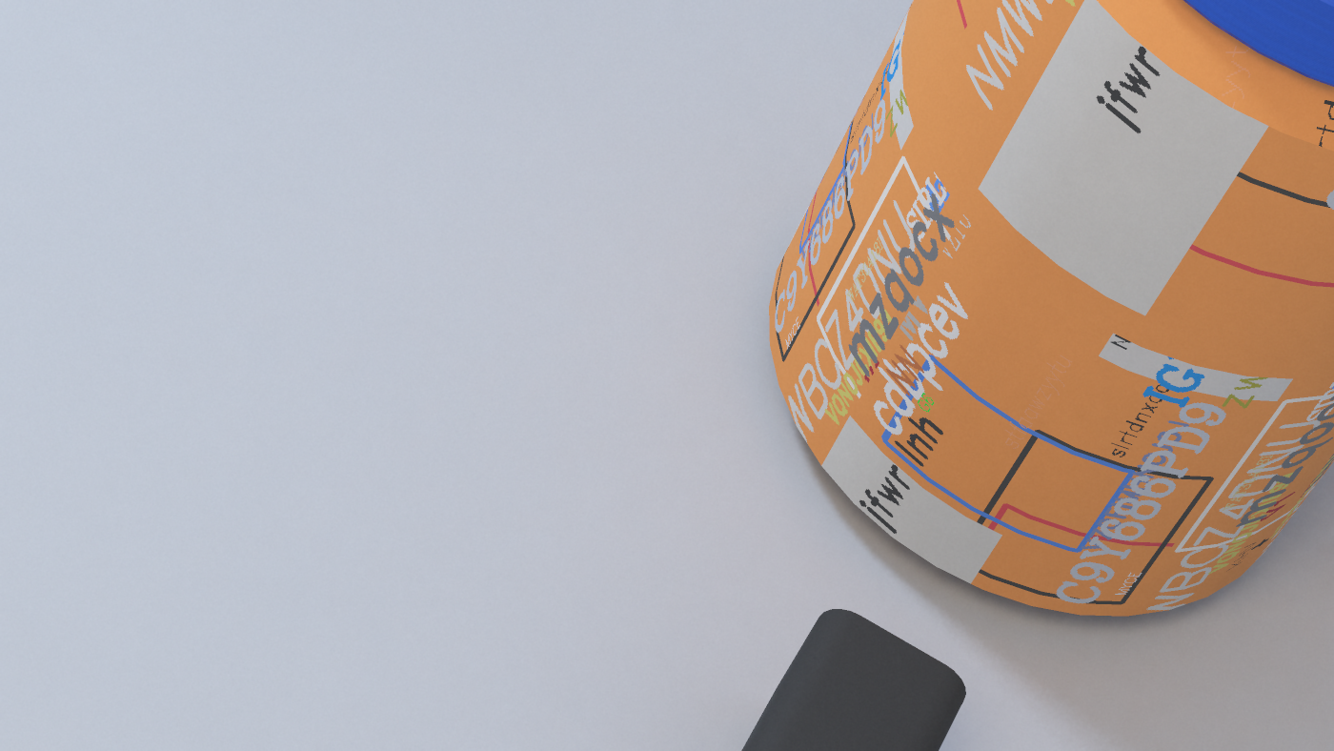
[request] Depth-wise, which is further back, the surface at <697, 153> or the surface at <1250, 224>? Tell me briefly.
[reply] The surface at <697, 153> is further.
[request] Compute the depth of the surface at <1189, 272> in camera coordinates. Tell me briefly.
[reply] About 17.1 inches.
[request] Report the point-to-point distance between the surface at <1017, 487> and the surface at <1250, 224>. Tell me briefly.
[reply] approx 2.5 inches
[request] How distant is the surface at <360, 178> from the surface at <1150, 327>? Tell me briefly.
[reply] They're about 5.2 inches apart.
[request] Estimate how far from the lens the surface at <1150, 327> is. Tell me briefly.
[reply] The camera is 17.4 inches from the surface at <1150, 327>.
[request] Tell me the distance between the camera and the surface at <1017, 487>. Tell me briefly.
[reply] Roughly 18.6 inches from the viewpoint.
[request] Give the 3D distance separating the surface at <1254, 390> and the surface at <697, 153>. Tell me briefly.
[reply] roughly 4.6 inches
